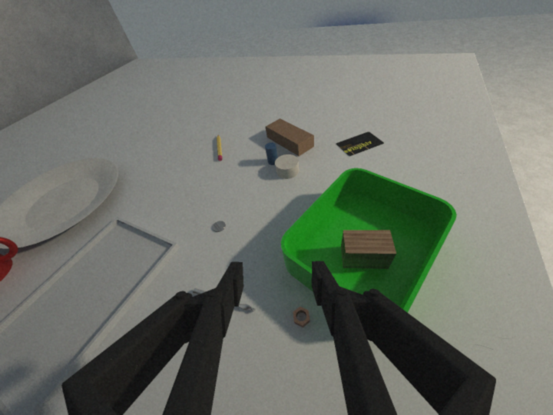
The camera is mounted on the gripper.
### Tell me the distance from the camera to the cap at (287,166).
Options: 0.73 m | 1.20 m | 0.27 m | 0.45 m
0.45 m

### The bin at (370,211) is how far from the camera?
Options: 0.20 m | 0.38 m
0.38 m

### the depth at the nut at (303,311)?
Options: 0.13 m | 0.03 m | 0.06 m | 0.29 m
0.29 m

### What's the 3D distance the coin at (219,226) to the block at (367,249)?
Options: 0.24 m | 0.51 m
0.24 m

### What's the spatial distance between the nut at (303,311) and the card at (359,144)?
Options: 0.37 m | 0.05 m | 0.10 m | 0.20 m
0.37 m

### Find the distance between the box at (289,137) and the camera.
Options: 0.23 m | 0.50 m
0.50 m

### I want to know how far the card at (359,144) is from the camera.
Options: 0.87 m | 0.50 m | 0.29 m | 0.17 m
0.50 m

